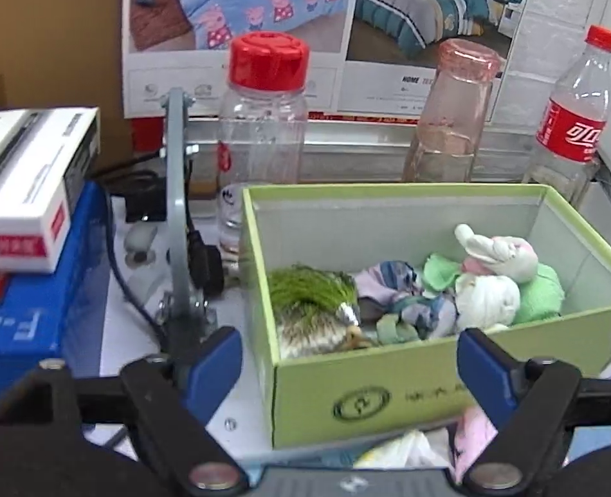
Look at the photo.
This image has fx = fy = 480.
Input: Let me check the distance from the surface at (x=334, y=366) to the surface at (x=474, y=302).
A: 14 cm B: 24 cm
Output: A: 14 cm
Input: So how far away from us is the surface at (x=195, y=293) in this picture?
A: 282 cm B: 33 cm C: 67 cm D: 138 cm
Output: B: 33 cm
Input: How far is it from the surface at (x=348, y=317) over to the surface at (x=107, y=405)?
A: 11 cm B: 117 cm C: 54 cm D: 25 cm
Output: D: 25 cm
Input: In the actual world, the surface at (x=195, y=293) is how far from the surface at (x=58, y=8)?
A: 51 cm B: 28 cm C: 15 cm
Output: B: 28 cm
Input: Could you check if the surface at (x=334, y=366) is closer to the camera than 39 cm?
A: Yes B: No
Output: A: Yes
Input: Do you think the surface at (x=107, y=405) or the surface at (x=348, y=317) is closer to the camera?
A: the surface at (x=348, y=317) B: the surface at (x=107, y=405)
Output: B: the surface at (x=107, y=405)
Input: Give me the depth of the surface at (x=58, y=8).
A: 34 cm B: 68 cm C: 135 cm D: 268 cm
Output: A: 34 cm
